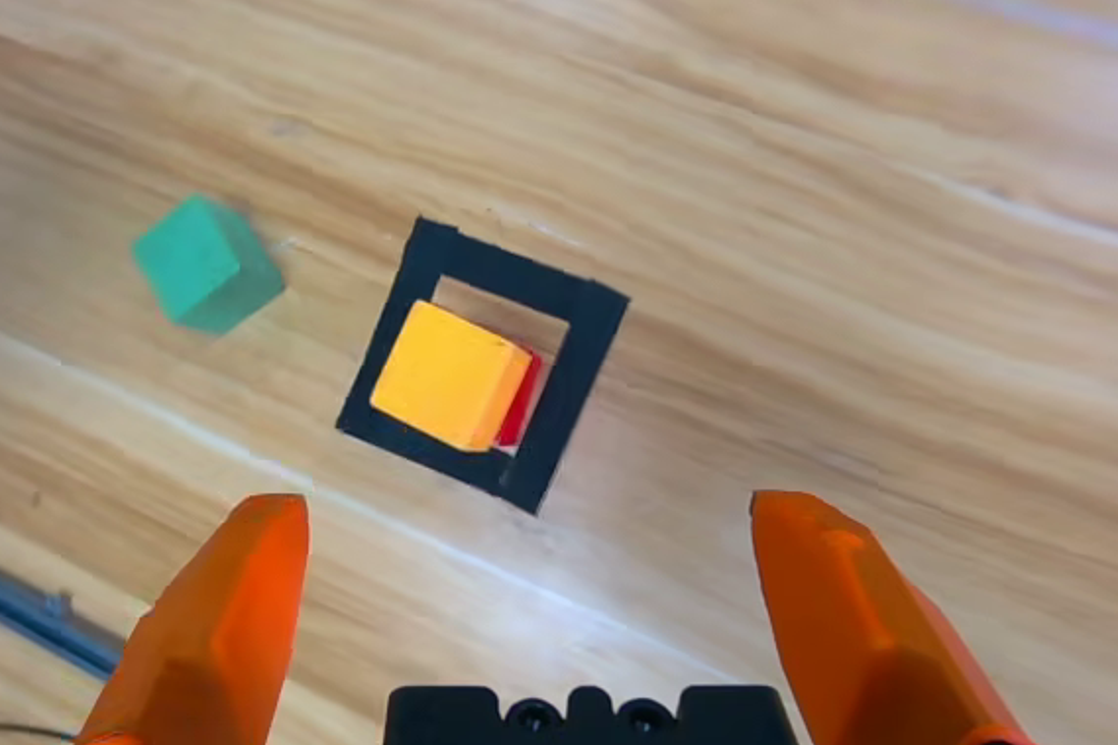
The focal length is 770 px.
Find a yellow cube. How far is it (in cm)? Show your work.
Location: (448, 376)
Endpoints: (425, 430), (476, 326)
Size in the image = √((476 - 425)² + (430 - 326)²) = 116 px
Actual size ≈ 3.9 cm
Distance = focal length · actual size / size in the image = 770 · 3.9 / 116 = 25.9 cm
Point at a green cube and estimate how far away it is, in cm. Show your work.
Location: (199, 262)
Endpoints: (158, 300), (255, 230)
Size in the image = √((255 - 158)² + (300 - 230)²) = 120 px
Actual size ≈ 5.5 cm
Distance = focal length · actual size / size in the image = 770 · 5.5 / 120 = 35.3 cm
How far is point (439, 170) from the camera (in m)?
0.344
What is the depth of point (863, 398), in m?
0.311
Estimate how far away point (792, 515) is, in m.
0.129
